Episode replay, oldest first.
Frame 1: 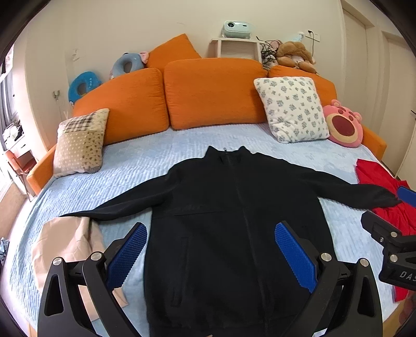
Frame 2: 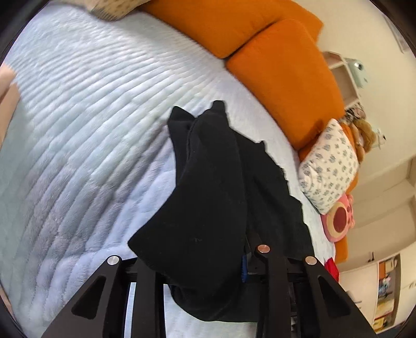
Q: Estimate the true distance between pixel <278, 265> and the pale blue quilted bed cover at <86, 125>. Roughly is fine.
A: approx. 0.21 m
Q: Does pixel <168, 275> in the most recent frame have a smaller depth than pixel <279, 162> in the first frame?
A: yes
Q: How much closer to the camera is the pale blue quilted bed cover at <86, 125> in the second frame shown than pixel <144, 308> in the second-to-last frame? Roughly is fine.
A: 0.12 m
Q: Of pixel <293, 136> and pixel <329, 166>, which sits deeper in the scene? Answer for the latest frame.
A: pixel <293, 136>
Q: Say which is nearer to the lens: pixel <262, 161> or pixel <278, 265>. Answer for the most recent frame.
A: pixel <278, 265>
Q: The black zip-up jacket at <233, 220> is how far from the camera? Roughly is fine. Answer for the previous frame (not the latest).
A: approx. 0.39 m
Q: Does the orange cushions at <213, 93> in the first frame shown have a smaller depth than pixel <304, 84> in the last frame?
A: no
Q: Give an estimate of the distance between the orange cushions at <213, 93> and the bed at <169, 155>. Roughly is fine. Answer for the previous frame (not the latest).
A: approx. 0.43 m
